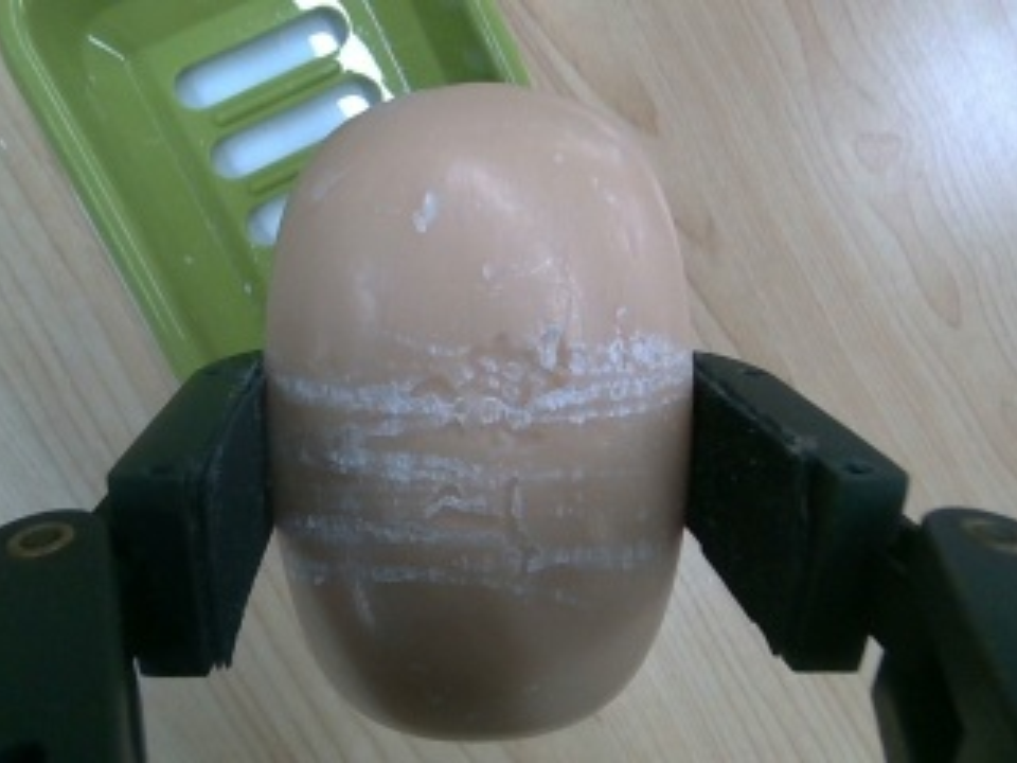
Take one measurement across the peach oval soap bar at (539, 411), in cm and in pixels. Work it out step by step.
Physical span ~ 4.8 cm
Edges: (271, 411), (688, 411)
Apparent span = 688 - 271 = 417 px
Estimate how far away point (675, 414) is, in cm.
8.0
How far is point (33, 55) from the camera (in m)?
0.13
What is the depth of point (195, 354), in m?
0.14
